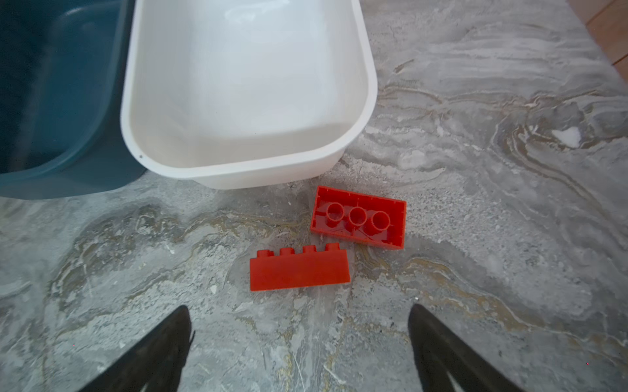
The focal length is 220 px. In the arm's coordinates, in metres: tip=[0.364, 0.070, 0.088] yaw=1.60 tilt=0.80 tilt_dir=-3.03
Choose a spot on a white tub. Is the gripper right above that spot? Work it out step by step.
White tub: at (244, 170)
Where the gripper would land: (311, 299)
Gap right in the image ≈ -0.036 m
Gap up in the image ≈ 0.072 m
Image right, in the arm's axes = (cos(yaw), sin(yaw)) = (cos(1.60), sin(1.60)) = (-0.029, 1.000)
Image up, in the arm's axes = (-sin(yaw), cos(yaw)) = (-1.000, -0.029)
Move = gap right × image right + gap up × image up = -0.036 × (-0.029, 1.000) + 0.072 × (-1.000, -0.029) = (-0.071, -0.038) m
Goal = tip + move = (0.364, 0.070) + (-0.071, -0.038) = (0.293, 0.032) m
Distance to move = √((-0.071)² + (-0.038)²) = 0.081 m
Lined up (within 0.02 m)? 0.081 ≥ 0.02, so no
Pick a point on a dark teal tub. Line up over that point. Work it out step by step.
Dark teal tub: at (67, 170)
Where the gripper would land: (311, 299)
Gap right in the image ≈ -0.162 m
Gap up in the image ≈ 0.079 m
Image right, in the arm's axes = (cos(yaw), sin(yaw)) = (cos(1.60), sin(1.60)) = (-0.029, 1.000)
Image up, in the arm's axes = (-sin(yaw), cos(yaw)) = (-1.000, -0.029)
Move = gap right × image right + gap up × image up = -0.162 × (-0.029, 1.000) + 0.079 × (-1.000, -0.029) = (-0.074, -0.164) m
Goal = tip + move = (0.364, 0.070) + (-0.074, -0.164) = (0.290, -0.094) m
Distance to move = √((-0.074)² + (-0.164)²) = 0.180 m
Already lined up (within 0.02 m)? 0.180 ≥ 0.02, so no
